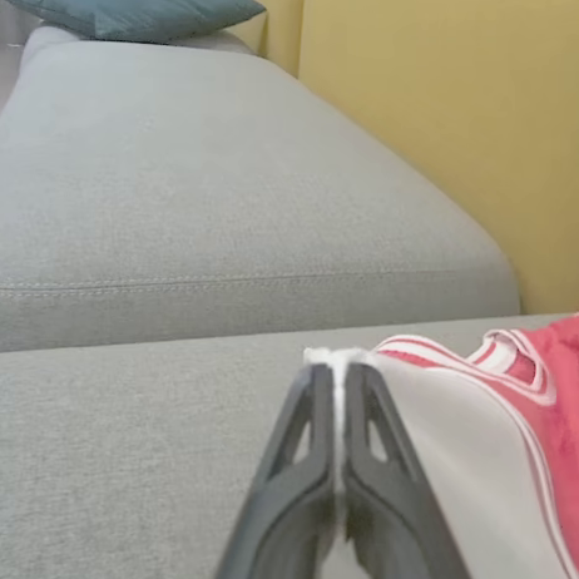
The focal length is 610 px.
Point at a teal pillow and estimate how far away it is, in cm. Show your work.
Pixel: (149, 4)
Endpoints: (10, 3), (258, 3)
Size in the image = 258 - 10 = 248 px
Real size ≈ 62.1 cm
Distance from the camera = focal length × real size / size in the image = 610 × 62.1 / 248 = 152.7 cm
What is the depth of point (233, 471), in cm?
26.6
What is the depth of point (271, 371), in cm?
34.3
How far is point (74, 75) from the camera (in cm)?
97.6
